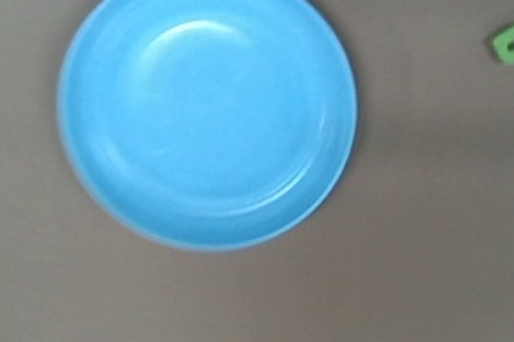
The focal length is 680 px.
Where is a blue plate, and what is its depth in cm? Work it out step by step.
Position in the image: (207, 104)
Edge pixels: (57, 106), (356, 106)
Size in the image = 356 − 57 = 299 px
Physical size ≈ 20.1 cm
Distance from the camera = focal length × physical size / size in the image = 680 × 20.1 / 299 = 45.7 cm
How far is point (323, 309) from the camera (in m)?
0.534
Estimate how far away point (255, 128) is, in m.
0.484
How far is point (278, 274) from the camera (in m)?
0.523
